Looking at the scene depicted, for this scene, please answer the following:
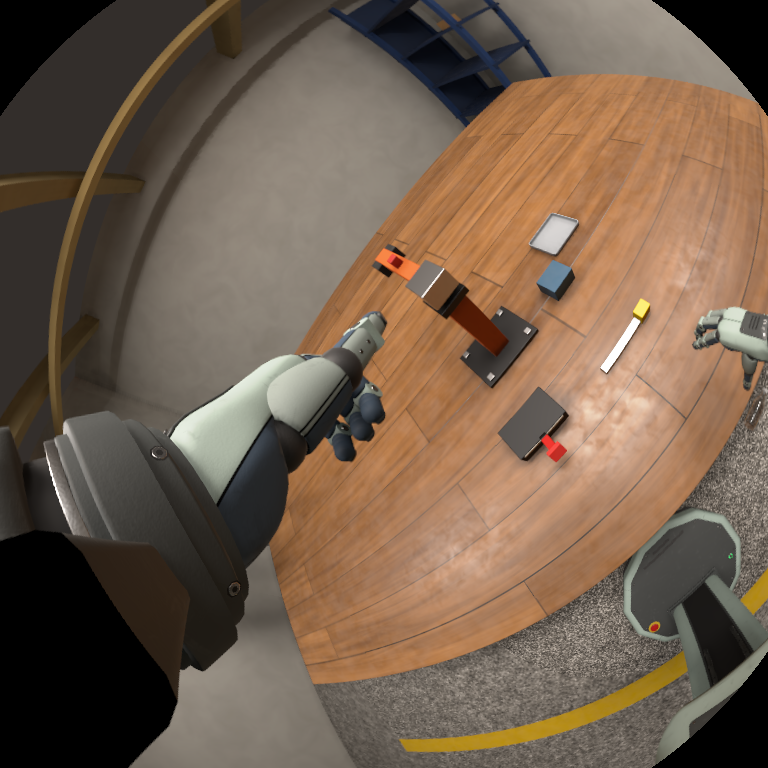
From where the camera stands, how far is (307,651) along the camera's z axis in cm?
76.1

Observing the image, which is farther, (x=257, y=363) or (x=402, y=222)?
(x=257, y=363)

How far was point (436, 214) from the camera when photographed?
3.345 feet

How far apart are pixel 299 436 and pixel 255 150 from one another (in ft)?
11.391

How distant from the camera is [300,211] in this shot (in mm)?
2717

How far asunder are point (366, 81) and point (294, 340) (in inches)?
140.05

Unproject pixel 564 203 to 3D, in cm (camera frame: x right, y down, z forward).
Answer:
(52.9, -52.9, 58.8)

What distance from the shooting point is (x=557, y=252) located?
22.50 inches

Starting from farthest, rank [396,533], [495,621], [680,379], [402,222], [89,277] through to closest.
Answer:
[89,277] → [402,222] → [396,533] → [495,621] → [680,379]

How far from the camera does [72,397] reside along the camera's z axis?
2113 mm

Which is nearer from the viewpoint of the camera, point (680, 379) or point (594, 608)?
point (680, 379)

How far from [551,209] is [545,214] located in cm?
2.8

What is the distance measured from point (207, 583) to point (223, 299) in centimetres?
364.8

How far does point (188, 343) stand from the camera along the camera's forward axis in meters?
3.033

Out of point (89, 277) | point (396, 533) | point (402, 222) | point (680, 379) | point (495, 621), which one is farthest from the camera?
point (89, 277)

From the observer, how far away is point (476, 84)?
1.921 metres

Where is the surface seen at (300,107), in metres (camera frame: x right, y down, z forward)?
(-0.905, -2.998, 1.908)

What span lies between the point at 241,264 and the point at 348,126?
2060mm

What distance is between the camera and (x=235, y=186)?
222.9cm

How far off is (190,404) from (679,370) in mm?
4713

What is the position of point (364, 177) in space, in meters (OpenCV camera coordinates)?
(-0.231, -2.451, 2.724)

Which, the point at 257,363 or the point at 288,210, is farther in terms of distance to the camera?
the point at 257,363

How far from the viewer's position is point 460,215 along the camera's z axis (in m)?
0.908
